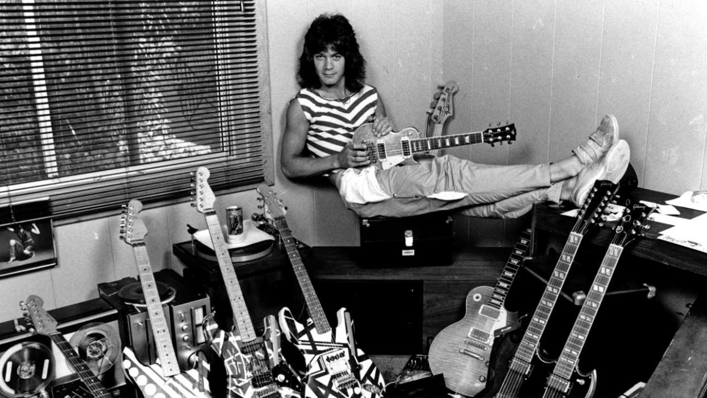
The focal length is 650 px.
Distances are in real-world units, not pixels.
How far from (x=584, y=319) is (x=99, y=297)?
1.75 meters

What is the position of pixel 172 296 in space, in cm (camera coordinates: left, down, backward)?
(62, 33, -220)

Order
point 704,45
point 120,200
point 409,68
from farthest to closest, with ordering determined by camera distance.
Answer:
point 409,68, point 120,200, point 704,45

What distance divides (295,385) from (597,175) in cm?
119

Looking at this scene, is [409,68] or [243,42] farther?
[409,68]

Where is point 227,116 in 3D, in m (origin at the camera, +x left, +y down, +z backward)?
(0.52, -0.34, -2.65)

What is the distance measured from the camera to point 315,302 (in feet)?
7.34

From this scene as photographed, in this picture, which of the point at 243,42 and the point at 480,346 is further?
the point at 243,42

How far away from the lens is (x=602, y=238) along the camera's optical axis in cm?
197

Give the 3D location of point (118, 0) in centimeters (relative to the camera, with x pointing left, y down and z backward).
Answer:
(85, -72, -234)

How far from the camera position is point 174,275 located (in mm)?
2473

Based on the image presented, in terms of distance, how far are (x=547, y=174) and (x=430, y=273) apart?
574 mm

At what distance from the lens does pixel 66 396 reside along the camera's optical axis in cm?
200

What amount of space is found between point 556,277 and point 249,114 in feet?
4.74

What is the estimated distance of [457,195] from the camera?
7.61ft

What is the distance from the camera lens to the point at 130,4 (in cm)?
238

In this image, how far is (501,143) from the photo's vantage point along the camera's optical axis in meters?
2.36

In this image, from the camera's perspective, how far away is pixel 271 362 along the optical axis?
210cm

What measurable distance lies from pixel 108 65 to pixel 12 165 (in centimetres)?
49

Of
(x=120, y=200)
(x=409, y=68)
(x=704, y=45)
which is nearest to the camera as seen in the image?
(x=704, y=45)

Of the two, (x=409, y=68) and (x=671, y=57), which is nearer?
(x=671, y=57)

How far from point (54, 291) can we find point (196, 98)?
910 mm

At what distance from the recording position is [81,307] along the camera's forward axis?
220 centimetres
